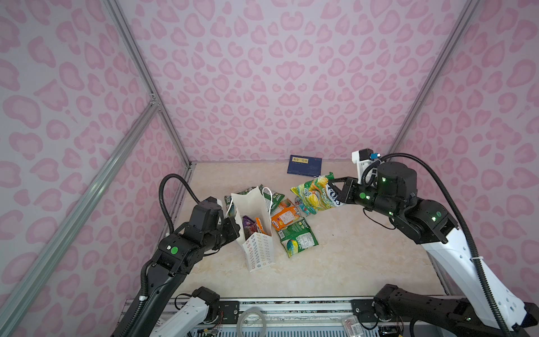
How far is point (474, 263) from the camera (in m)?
0.385
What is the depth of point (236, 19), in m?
0.756
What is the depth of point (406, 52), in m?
0.837
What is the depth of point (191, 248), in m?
0.443
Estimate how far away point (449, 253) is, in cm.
39.1
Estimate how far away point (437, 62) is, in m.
0.844
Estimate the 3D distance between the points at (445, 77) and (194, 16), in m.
0.996
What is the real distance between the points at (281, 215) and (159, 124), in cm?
71.9
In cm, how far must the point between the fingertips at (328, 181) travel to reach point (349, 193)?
10.9
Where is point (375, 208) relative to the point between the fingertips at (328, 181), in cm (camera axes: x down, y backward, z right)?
6.2, 13.0, 7.8
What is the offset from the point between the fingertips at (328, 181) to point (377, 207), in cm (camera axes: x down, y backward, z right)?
6.0, 13.4, 8.0
